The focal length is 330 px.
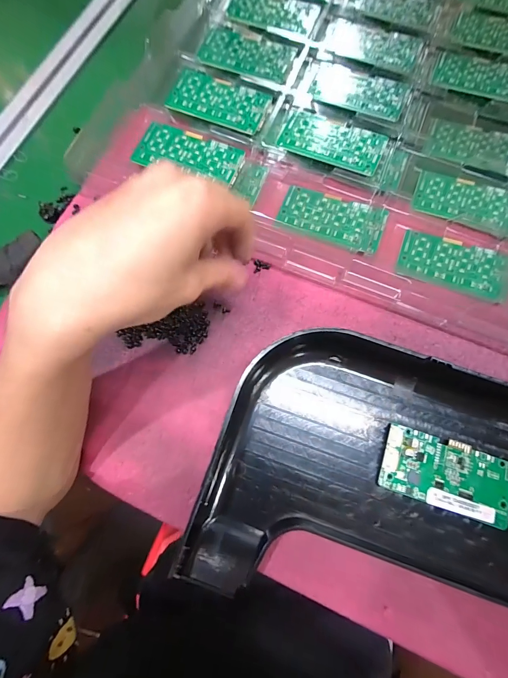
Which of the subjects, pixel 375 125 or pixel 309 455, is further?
pixel 375 125

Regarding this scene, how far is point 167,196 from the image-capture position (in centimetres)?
15.0

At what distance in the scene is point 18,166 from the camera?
315 millimetres

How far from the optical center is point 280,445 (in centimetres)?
25.1

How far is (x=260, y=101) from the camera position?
0.310 metres

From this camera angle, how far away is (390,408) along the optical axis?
0.257 m

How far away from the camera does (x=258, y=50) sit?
33.0 cm

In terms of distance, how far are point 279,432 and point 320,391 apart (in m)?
0.047

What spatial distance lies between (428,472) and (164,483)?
0.197 metres

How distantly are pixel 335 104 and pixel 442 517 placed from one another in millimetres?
371

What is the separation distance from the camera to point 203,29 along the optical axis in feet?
1.103

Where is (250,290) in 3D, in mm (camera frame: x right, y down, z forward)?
(-3, -43, 286)

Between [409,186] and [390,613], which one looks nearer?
[390,613]

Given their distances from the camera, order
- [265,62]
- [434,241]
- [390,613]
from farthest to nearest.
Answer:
[265,62], [434,241], [390,613]

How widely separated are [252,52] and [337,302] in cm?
27.2

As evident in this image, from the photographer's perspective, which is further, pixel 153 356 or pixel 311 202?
pixel 311 202

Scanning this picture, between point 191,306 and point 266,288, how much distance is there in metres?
0.066

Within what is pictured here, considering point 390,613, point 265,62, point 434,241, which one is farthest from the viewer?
point 265,62

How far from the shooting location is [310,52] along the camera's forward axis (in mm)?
332

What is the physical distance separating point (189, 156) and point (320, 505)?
311 mm

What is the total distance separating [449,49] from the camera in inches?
13.52

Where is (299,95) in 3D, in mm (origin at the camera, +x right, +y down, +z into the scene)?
(44, -235, 315)

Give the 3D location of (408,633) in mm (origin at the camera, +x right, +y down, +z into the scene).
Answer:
(106, 202, 224)
